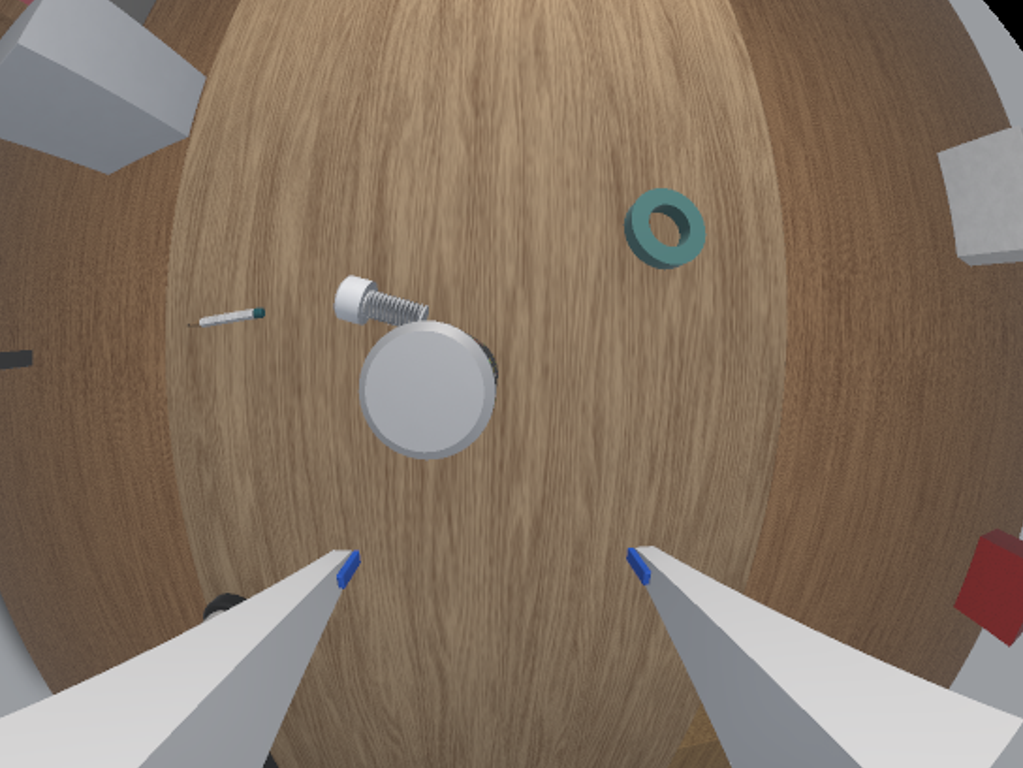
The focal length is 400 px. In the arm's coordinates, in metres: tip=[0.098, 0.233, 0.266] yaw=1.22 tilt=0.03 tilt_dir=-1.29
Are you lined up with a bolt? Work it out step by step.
Bolt: at (375, 305)
Going straight down, the gripper lands at: (498, 433)
Offset right in the image: about -0.079 m
Offset up in the image: about 0.089 m
Image right, in the arm's axes = (cos(yaw), sin(yaw)) = (cos(1.22), sin(1.22)) = (0.344, 0.939)
Image up, in the arm's axes = (-sin(yaw), cos(yaw)) = (-0.939, 0.344)
Move = offset right * image right + offset up * image up = -0.079 * (0.344, 0.939) + 0.089 * (-0.939, 0.344) = (-0.111, -0.044) m
Target = tip + move = (0.098, 0.233) + (-0.111, -0.044) = (-0.013, 0.189) m
Distance to move = sqrt((-0.111)^2 + (-0.044)^2) = 0.119 m
Lined up (within 0.02 m)? 0.119 >= 0.02, so no
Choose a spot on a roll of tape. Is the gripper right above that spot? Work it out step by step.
Roll of tape: at (679, 215)
Going straight down, the gripper lands at: (498, 433)
Offset right in the image: about 0.132 m
Offset up in the image: about 0.159 m
Image right, in the arm's axes = (cos(yaw), sin(yaw)) = (cos(1.22), sin(1.22)) = (0.344, 0.939)
Image up, in the arm's axes = (-sin(yaw), cos(yaw)) = (-0.939, 0.344)
Move = offset right * image right + offset up * image up = 0.132 * (0.344, 0.939) + 0.159 * (-0.939, 0.344) = (-0.104, 0.179) m
Target = tip + move = (0.098, 0.233) + (-0.104, 0.179) = (-0.006, 0.412) m
Distance to move = sqrt((-0.104)^2 + 0.179^2) = 0.207 m
Lined up (within 0.02 m)? 0.207 >= 0.02, so no
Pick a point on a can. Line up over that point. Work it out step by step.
Can: at (427, 388)
Going straight down, the gripper lands at: (498, 433)
Offset right in the image: about -0.024 m
Offset up in the image: about 0.043 m
Image right, in the arm's axes = (cos(yaw), sin(yaw)) = (cos(1.22), sin(1.22)) = (0.344, 0.939)
Image up, in the arm's axes = (-sin(yaw), cos(yaw)) = (-0.939, 0.344)
Move = offset right * image right + offset up * image up = -0.024 * (0.344, 0.939) + 0.043 * (-0.939, 0.344) = (-0.049, -0.008) m
Target = tip + move = (0.098, 0.233) + (-0.049, -0.008) = (0.049, 0.225) m
Distance to move = sqrt((-0.049)^2 + (-0.008)^2) = 0.050 m
Already lined up (within 0.02 m)? 0.050 >= 0.02, so no
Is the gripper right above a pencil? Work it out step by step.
Pencil: at (230, 317)
Going straight down, the gripper lands at: (498, 433)
Offset right in the image: about -0.211 m
Offset up in the image: about 0.095 m
Image right, in the arm's axes = (cos(yaw), sin(yaw)) = (cos(1.22), sin(1.22)) = (0.344, 0.939)
Image up, in the arm's axes = (-sin(yaw), cos(yaw)) = (-0.939, 0.344)
Move = offset right * image right + offset up * image up = -0.211 * (0.344, 0.939) + 0.095 * (-0.939, 0.344) = (-0.162, -0.165) m
Target = tip + move = (0.098, 0.233) + (-0.162, -0.165) = (-0.064, 0.068) m
Distance to move = sqrt((-0.162)^2 + (-0.165)^2) = 0.231 m
Lined up (within 0.02 m)? 0.231 >= 0.02, so no
